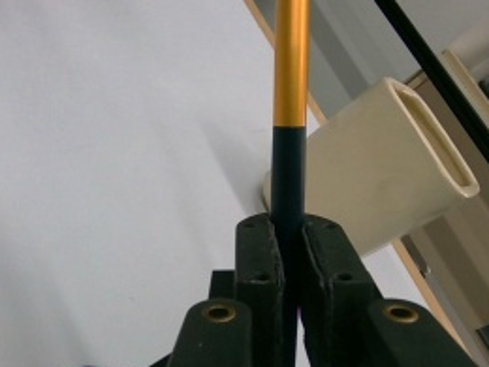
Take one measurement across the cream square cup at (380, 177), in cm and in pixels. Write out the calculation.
True size ≈ 8.0 cm
Opposite edges: (337, 113), (415, 228)
Size in pixels = √((415 − 337)² + (228 − 113)²) = 139 px
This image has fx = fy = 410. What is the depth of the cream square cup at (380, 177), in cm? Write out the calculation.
Depth = focal length × true size / size in pixels = 410 × 8.0 / 139 = 23.6 cm
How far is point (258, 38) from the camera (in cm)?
45.2
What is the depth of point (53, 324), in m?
0.14
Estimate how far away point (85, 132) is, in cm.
19.9
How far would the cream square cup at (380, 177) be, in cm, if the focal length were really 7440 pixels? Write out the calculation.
Depth = focal length × true size / size in pixels = 7440 × 8.0 / 139 = 428.2 cm
